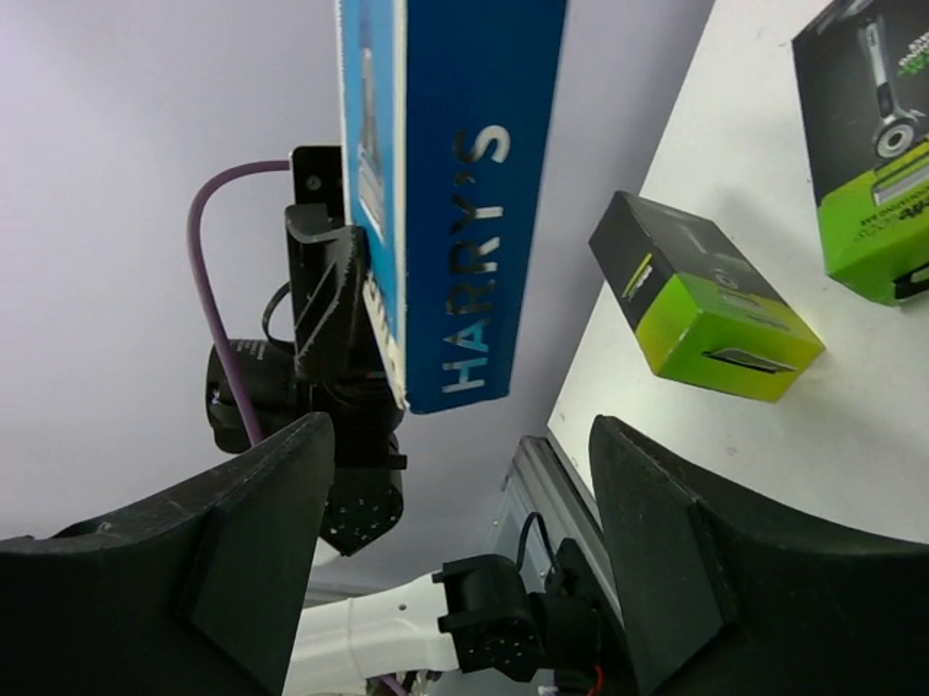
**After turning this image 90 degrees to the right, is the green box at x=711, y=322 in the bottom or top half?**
bottom

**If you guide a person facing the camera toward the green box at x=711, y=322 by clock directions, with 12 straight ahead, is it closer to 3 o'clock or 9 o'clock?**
9 o'clock

